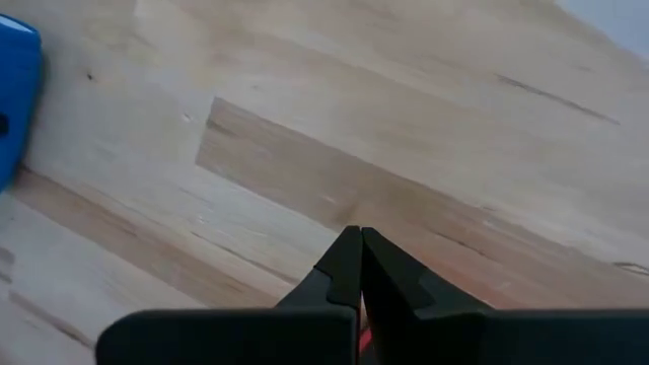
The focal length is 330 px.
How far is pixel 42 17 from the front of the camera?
215 millimetres

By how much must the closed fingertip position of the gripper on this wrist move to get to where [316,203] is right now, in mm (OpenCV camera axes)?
(-19, -8, 81)

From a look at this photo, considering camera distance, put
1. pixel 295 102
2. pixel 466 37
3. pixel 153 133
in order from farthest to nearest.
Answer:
pixel 153 133
pixel 295 102
pixel 466 37

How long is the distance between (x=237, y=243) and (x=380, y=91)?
126mm

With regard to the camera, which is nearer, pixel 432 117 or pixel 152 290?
pixel 432 117

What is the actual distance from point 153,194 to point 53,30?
0.126 m

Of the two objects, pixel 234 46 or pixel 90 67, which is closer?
pixel 234 46

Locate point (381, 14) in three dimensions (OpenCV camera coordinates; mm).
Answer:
(26, -87, 166)

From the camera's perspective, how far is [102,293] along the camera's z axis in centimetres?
24.0

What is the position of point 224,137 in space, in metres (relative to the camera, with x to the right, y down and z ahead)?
(-0.064, -0.028, 0.197)

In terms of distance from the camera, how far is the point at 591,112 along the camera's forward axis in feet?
0.499

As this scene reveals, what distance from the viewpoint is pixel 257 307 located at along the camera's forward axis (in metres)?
0.211

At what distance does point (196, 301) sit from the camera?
221 millimetres

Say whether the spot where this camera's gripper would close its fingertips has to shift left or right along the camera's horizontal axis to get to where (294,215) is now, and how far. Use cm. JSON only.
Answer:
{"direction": "left", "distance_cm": 3.2}

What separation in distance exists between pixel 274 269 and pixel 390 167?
0.095 m

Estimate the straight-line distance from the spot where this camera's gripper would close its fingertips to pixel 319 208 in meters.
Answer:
0.083

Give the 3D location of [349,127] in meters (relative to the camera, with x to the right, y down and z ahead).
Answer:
(0.010, -0.031, 0.179)

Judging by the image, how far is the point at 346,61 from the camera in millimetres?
174

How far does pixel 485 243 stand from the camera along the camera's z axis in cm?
17.2

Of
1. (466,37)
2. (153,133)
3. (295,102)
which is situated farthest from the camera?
(153,133)

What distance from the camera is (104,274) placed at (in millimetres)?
237

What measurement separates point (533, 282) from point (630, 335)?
15.6 cm

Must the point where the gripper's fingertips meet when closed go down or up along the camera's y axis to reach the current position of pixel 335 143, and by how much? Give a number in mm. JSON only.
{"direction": "up", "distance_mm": 41}

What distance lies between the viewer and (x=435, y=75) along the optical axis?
16.5 centimetres

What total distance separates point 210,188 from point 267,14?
107 millimetres

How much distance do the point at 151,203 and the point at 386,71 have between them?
17.1 cm
